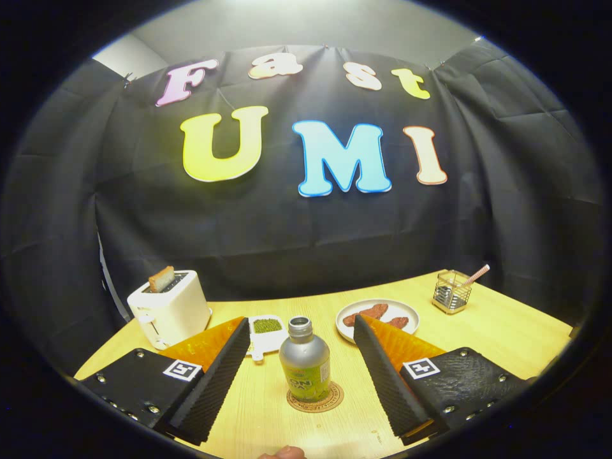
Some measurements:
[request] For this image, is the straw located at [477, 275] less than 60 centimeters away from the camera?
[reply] Yes.
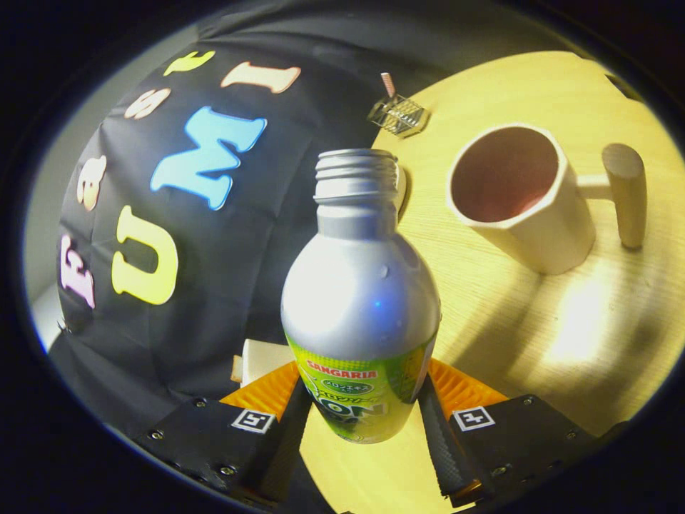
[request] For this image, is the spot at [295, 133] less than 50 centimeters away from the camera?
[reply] No.
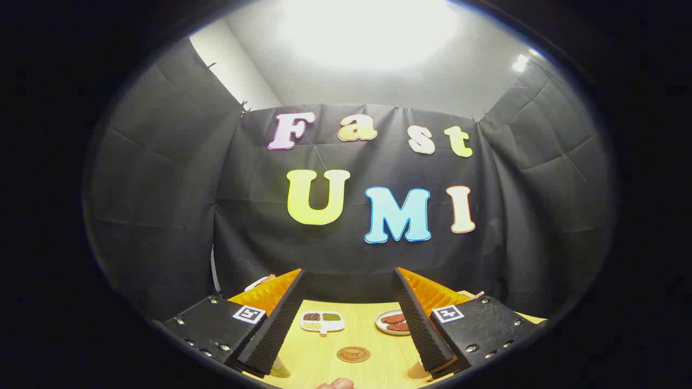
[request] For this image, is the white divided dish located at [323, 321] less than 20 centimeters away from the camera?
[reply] No.
